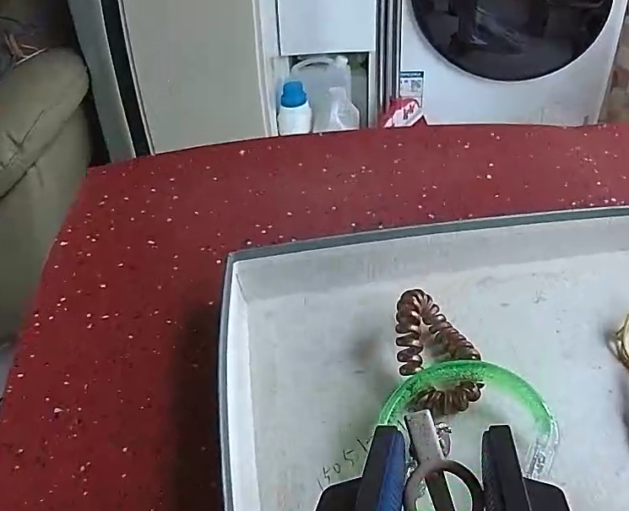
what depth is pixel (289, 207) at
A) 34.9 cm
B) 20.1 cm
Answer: A
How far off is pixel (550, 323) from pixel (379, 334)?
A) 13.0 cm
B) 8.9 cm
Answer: B
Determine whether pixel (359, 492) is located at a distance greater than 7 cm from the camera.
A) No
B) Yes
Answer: B
